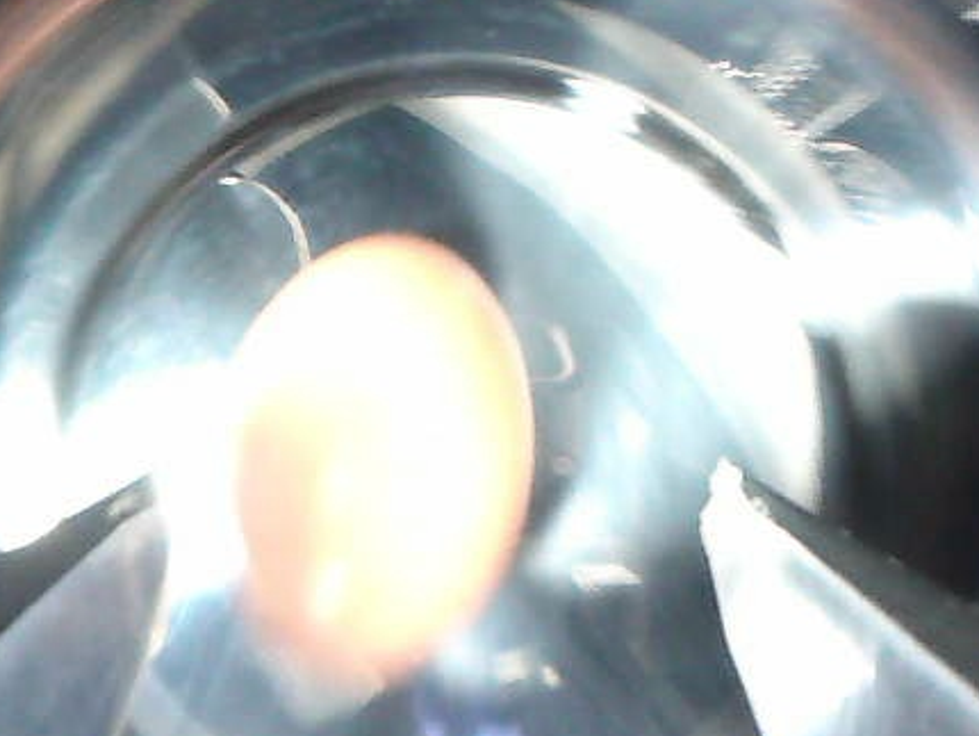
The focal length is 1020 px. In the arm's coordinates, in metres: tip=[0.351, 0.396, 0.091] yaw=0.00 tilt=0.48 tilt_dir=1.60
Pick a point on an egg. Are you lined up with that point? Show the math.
Egg: pixel (383, 459)
Where the gripper would land: (442, 491)
Offset right in the image ≈ -0.006 m
Offset up in the image ≈ 0.004 m
Image right, in the arm's axes = (cos(yaw), sin(yaw)) = (cos(0.00), sin(0.00)) = (1.000, 0.000)
Image up, in the arm's axes = (-sin(yaw), cos(yaw)) = (0.000, 1.000)
Move = offset right × image right + offset up × image up = -0.006 × (1.000, 0.000) + 0.004 × (0.000, 1.000) = (-0.006, 0.004) m
New position = tip + move = (0.351, 0.396) + (-0.006, 0.004) = (0.345, 0.400) m
Distance to move = √((-0.006)² + 0.004²) = 0.007 m
Lined up (within 0.02 m)? 0.007 < 0.02, so yes
